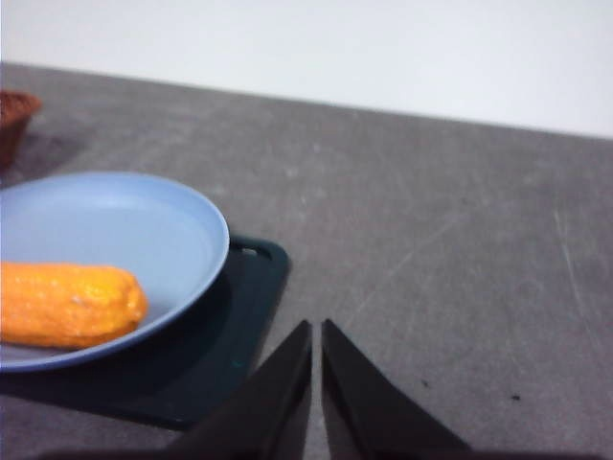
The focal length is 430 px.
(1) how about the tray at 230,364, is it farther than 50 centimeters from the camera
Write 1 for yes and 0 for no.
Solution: 0
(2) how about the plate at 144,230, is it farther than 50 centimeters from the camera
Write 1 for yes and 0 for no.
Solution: 0
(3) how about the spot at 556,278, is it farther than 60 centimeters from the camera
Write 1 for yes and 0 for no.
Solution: 0
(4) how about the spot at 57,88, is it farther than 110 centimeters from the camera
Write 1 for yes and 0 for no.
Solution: 0
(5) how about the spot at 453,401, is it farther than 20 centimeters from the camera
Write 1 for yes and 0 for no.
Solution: 1
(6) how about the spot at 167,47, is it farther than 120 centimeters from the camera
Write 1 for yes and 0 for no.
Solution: 0
